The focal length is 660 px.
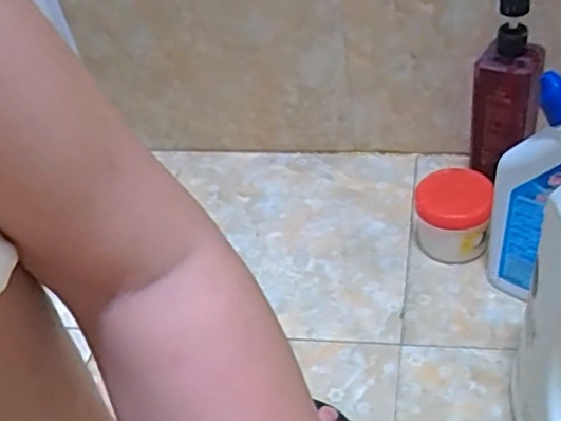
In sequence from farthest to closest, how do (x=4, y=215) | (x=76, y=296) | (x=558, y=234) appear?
1. (x=558, y=234)
2. (x=76, y=296)
3. (x=4, y=215)

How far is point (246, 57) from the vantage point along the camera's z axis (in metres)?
0.789

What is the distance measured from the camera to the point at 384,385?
57.3 centimetres

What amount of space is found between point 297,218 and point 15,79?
560 millimetres

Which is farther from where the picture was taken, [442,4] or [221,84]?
[221,84]

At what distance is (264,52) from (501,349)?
1.404 feet

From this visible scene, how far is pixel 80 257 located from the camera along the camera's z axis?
25.4cm

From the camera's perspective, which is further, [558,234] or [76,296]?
[558,234]

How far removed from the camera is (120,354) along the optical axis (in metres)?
0.277

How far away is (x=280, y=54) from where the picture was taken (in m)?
0.779

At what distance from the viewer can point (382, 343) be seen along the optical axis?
0.610m

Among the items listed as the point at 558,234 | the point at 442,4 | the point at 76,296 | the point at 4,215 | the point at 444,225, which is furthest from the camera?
the point at 442,4

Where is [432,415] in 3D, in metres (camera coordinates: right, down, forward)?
(0.131, 0.176, 0.541)

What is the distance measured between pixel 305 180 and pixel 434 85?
7.55 inches

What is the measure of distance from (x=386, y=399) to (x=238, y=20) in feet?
1.452

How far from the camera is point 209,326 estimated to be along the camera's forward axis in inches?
10.37

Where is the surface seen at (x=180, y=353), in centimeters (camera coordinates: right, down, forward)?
(-3.9, 5.7, 26.3)

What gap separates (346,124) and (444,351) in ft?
1.118

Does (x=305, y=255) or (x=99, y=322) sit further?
(x=305, y=255)

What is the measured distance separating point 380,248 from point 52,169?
1.683 ft

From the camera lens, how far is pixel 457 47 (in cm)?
72.0

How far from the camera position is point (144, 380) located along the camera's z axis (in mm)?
271

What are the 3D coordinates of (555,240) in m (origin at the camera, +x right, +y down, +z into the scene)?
(0.167, 0.018, 0.382)
